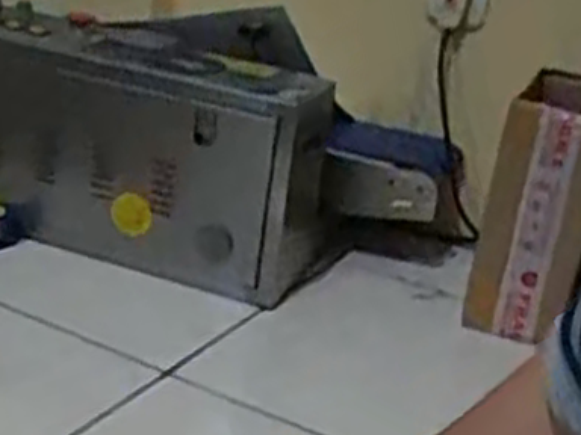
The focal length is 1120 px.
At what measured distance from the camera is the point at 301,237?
1.358m

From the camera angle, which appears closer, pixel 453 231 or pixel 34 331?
pixel 34 331

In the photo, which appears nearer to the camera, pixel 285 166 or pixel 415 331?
pixel 285 166

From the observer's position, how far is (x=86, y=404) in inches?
45.29

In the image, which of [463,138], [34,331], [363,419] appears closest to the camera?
[34,331]

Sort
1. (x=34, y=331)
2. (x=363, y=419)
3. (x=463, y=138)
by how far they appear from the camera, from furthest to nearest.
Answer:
(x=463, y=138), (x=363, y=419), (x=34, y=331)

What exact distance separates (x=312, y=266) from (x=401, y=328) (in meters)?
0.158

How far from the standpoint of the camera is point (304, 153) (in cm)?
131.8

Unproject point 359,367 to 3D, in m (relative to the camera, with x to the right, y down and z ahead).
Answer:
(0.088, 0.193, 1.441)

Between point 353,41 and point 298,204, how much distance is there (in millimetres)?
254

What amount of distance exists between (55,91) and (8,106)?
0.223 feet

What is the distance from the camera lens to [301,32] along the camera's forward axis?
1.382 metres

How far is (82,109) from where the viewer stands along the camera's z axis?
1.349m

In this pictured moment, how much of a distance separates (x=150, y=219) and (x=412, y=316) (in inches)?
14.38

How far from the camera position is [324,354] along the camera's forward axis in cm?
141.8

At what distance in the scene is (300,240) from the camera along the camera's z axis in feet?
4.451

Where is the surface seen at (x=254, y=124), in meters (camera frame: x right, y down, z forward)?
(-0.040, -0.105, 1.263)

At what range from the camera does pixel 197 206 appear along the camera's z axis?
4.303 feet

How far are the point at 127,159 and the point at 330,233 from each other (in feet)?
0.873

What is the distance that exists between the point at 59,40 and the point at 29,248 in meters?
0.259

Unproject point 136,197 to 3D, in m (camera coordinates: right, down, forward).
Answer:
(-0.184, -0.025, 1.340)

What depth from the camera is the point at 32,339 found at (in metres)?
1.237

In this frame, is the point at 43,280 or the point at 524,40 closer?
the point at 43,280
